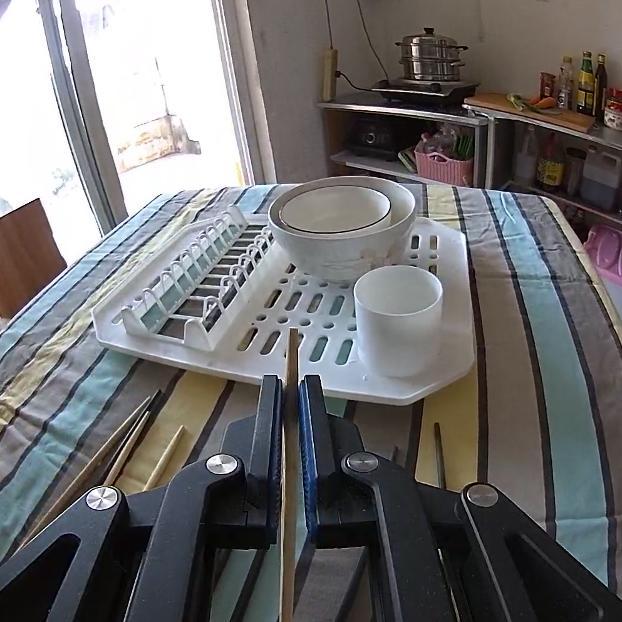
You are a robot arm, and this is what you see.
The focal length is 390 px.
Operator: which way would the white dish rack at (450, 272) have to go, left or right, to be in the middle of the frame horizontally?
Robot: Left
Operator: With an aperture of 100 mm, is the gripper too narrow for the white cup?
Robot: No
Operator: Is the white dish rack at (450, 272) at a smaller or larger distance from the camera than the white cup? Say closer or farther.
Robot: Farther
